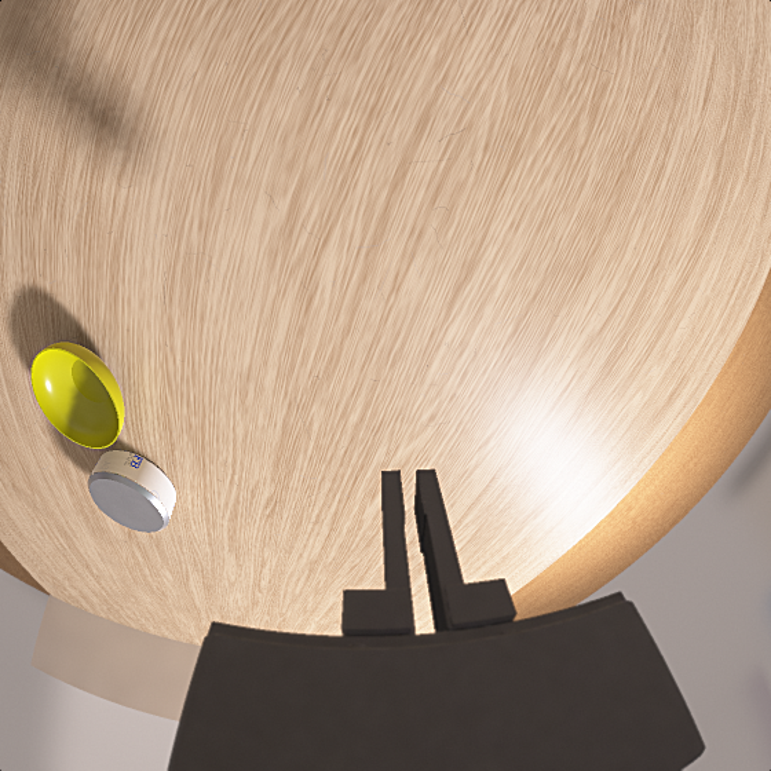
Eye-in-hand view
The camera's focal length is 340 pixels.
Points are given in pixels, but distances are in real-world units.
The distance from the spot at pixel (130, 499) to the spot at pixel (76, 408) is 88 millimeters.
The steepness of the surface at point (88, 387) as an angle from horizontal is 0 degrees.
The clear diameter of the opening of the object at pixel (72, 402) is 85 millimeters.
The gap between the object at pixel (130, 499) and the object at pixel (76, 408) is 25 millimeters.
